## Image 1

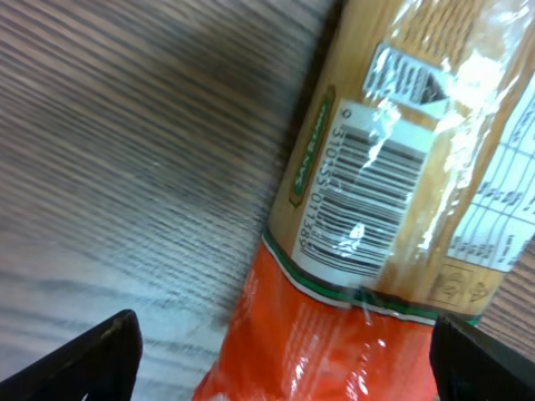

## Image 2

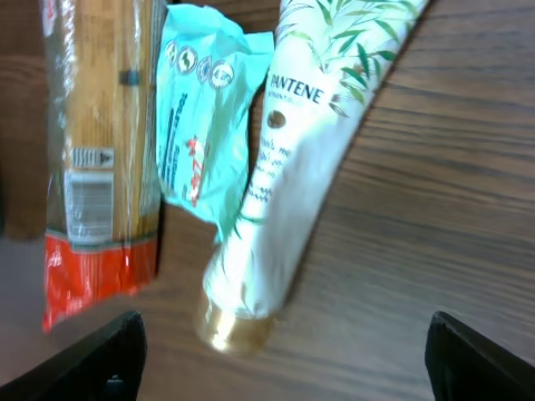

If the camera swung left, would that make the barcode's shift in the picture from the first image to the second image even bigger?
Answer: no
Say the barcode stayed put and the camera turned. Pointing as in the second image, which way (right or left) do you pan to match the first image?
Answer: left
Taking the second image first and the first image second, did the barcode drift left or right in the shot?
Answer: right
